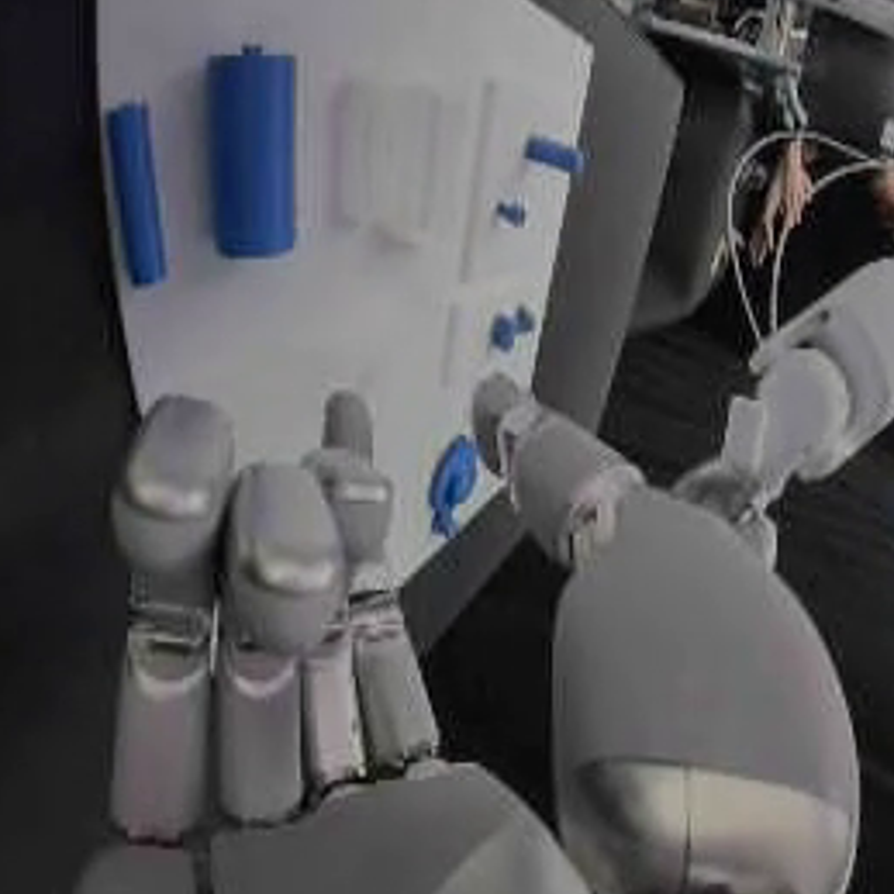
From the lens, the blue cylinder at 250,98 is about 12.2 centimetres away.
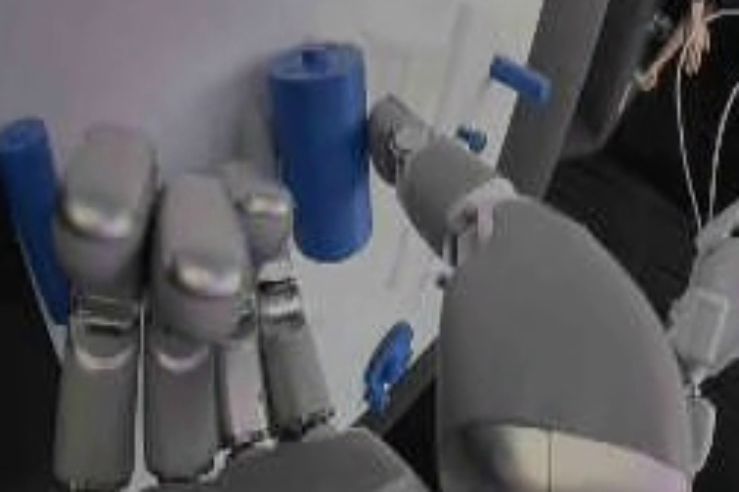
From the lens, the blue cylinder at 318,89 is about 12.2 centimetres away.
